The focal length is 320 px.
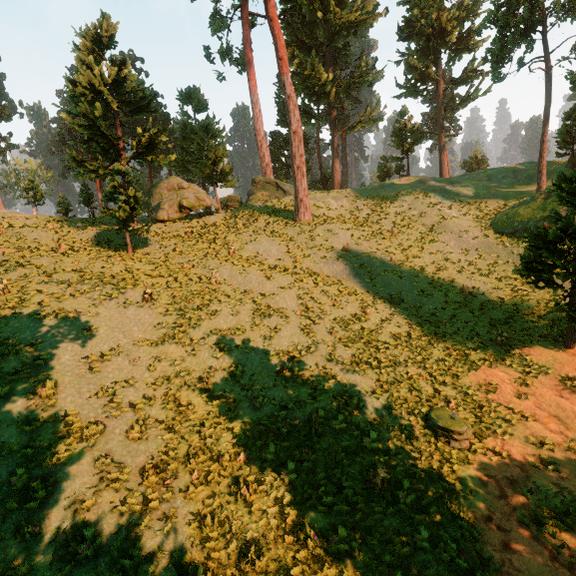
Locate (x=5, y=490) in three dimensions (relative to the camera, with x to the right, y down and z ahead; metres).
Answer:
(-7.21, 5.15, 8.08)

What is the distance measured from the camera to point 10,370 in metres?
11.1

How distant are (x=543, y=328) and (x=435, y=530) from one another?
14.2m

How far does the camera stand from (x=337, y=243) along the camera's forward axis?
84.2 feet

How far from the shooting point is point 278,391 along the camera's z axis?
1340 cm

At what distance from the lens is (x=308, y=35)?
4489 cm

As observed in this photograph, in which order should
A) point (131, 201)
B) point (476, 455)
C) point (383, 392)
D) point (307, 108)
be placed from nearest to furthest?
point (476, 455)
point (383, 392)
point (131, 201)
point (307, 108)

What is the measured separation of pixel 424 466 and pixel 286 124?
5848 cm

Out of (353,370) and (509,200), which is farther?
(509,200)

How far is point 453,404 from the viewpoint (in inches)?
542

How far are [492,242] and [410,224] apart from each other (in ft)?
21.7

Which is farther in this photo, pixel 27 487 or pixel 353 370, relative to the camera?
pixel 353 370

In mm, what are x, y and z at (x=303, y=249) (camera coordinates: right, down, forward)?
(1194, -3057, 24756)

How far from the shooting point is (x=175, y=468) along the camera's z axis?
10.0m

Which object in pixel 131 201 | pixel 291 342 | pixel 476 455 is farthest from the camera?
pixel 131 201

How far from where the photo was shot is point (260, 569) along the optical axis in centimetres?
790

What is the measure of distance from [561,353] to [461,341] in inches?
168

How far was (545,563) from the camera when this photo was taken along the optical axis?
8.71 metres

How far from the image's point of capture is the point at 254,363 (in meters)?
14.4

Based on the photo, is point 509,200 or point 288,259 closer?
point 288,259

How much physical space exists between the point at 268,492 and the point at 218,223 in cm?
2431

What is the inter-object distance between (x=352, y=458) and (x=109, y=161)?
2986 cm

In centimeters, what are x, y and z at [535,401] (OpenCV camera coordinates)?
(1020, 467, 1380)
